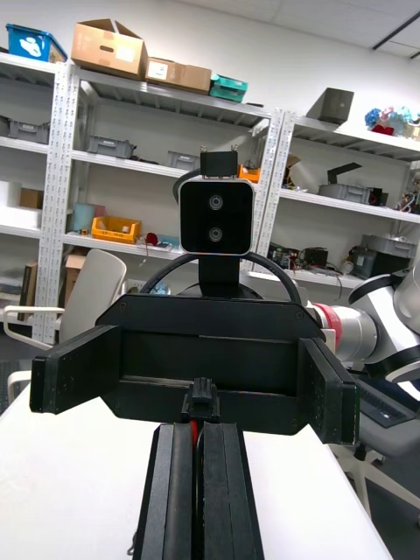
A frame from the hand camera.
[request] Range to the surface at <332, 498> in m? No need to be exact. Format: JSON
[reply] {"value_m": 0.6}
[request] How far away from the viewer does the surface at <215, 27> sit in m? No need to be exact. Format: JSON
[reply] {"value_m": 2.5}
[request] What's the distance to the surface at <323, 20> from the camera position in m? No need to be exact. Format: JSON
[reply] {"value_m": 2.4}
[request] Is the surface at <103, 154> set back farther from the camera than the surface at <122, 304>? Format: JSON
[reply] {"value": true}
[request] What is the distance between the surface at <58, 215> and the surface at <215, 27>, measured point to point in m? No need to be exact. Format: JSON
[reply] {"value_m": 1.8}
